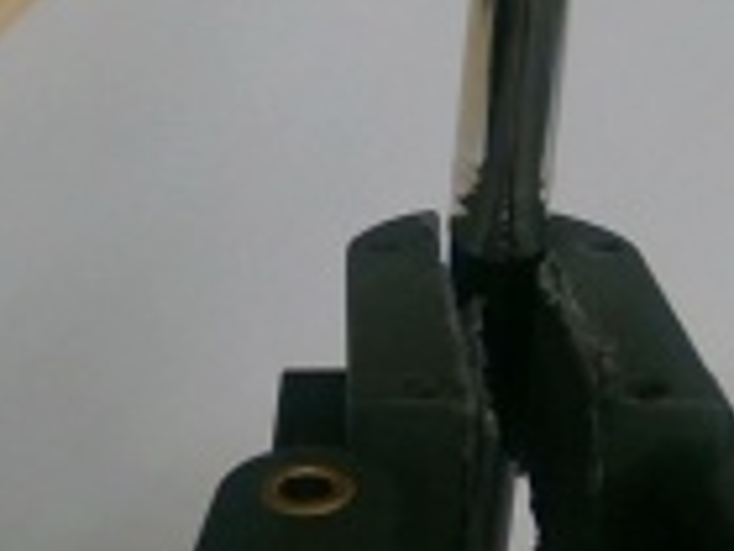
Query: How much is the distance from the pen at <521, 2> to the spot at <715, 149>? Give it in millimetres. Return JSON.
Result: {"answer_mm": 227}
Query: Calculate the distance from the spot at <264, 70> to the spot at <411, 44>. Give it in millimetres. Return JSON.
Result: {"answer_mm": 41}
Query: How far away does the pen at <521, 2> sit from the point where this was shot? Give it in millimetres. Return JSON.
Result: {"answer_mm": 91}
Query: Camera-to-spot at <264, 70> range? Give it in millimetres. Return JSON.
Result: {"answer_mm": 299}
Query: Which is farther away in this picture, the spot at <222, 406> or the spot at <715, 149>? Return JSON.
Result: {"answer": "spot at <715, 149>"}
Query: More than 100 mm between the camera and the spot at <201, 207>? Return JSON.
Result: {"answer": true}
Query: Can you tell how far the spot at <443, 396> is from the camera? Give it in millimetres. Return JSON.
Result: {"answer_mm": 84}
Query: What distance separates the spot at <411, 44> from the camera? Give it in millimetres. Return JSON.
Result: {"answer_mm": 307}
